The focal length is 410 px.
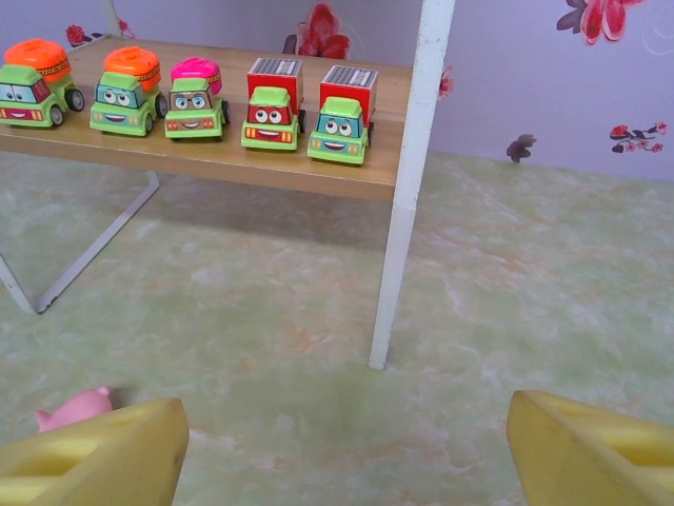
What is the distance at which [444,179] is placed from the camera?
524 mm

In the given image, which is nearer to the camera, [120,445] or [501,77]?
[120,445]

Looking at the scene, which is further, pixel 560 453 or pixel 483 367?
pixel 483 367

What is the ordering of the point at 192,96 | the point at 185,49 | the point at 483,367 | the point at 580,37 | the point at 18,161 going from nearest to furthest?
the point at 192,96, the point at 483,367, the point at 185,49, the point at 580,37, the point at 18,161

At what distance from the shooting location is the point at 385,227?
0.444m

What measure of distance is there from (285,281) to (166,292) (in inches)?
4.11

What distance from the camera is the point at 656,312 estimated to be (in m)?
0.370

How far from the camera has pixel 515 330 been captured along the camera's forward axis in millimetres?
347

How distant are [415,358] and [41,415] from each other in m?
0.252

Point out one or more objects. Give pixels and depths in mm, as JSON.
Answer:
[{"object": "floor", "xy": [263, 358], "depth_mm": 314}]

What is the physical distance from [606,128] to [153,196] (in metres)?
0.566

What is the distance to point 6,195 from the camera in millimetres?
452

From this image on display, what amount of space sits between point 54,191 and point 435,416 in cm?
46.9

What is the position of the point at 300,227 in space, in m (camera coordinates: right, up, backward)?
(-0.042, 0.028, -0.437)

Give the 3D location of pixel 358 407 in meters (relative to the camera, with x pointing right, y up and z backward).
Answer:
(0.013, -0.108, -0.289)

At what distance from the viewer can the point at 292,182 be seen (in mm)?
215

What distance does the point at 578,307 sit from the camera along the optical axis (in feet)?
1.217

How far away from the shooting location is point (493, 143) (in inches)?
22.08
